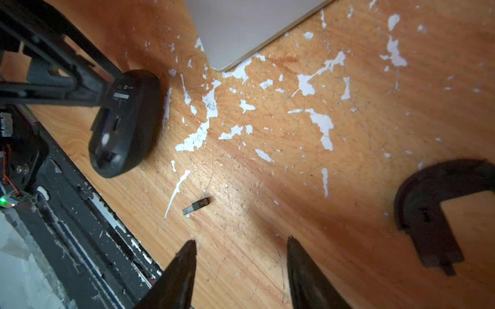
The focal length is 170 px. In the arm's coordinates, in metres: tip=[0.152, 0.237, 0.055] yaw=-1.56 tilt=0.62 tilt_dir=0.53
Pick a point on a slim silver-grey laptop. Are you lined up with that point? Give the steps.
Slim silver-grey laptop: pixel (241, 23)
Spot straight below the gripper: (261, 224)
Offset right in the image ≈ -0.013 m
Offset up in the image ≈ 0.148 m
Image right, in the arm's axes = (cos(yaw), sin(yaw)) = (cos(-1.56), sin(-1.56)) = (0.011, -1.000)
Image up, in the arm's axes = (-sin(yaw), cos(yaw)) = (1.000, 0.011)
Move = offset right × image right + offset up × image up = -0.013 × (0.011, -1.000) + 0.148 × (1.000, 0.011) = (0.148, 0.015) m
New position = tip + move = (0.152, 0.237) + (0.148, 0.015) = (0.300, 0.252) m
Distance to move = √(0.148² + 0.015²) = 0.149 m
Lined up (within 0.02 m)? 0.149 ≥ 0.02, so no
